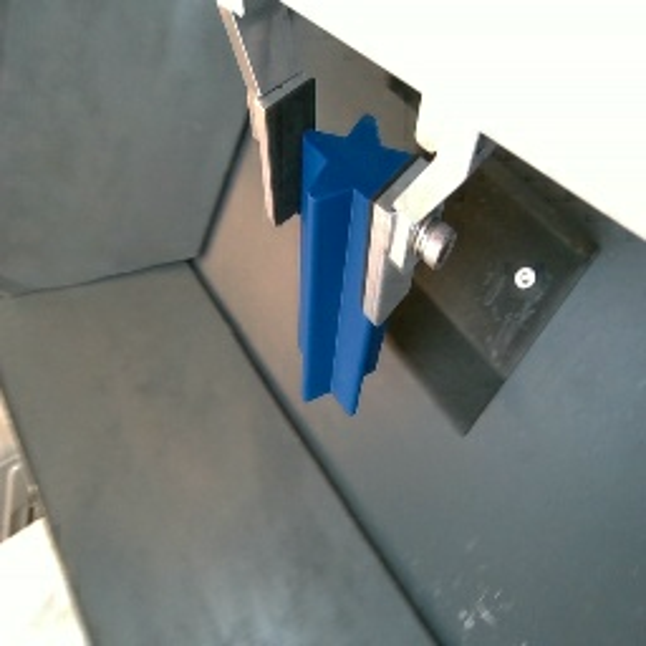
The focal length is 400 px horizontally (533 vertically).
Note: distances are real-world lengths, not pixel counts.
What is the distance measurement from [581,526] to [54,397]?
44.3 cm

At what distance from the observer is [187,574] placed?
1.039 ft

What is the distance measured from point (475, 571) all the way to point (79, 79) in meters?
0.440

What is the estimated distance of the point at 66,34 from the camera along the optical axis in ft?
1.077

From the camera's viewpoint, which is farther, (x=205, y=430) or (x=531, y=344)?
(x=205, y=430)

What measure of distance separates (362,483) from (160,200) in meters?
0.279

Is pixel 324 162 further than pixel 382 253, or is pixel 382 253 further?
pixel 324 162

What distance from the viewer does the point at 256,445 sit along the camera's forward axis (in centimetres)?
35.0

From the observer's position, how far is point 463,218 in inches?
10.10

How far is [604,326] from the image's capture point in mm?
223

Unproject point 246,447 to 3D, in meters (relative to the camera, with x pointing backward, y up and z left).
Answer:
(-0.350, -0.083, 0.062)

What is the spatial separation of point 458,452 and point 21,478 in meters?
0.871

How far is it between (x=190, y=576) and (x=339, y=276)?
0.261 metres

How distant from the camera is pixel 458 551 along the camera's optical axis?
28.4 cm

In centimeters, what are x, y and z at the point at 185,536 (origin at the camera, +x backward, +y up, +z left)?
(-32.7, -13.4, 10.9)

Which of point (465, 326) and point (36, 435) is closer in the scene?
point (465, 326)

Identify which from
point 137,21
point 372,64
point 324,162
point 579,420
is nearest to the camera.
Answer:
point 324,162

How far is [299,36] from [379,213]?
10.63 inches

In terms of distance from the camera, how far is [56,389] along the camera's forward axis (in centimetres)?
38.4

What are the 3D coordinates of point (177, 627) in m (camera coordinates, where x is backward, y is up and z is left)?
(-0.304, -0.178, 0.107)

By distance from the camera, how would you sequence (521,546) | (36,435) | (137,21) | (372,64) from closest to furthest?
1. (521,546)
2. (372,64)
3. (137,21)
4. (36,435)

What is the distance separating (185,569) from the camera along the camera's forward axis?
31.8 centimetres

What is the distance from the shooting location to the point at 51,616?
319 mm
